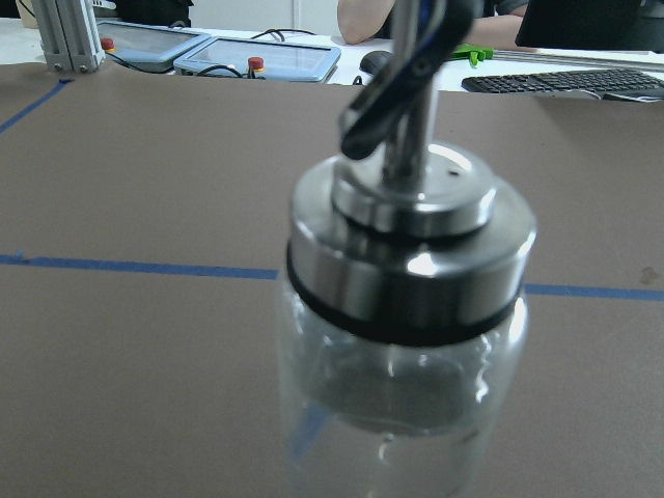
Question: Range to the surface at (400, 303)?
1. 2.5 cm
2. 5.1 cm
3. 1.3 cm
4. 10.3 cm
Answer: 4.

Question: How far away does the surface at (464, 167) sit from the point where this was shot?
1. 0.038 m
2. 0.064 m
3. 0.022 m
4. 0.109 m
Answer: 4.

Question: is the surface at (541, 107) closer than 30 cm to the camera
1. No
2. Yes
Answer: 1.

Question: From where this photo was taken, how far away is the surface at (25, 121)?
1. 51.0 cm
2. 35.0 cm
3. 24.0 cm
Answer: 1.

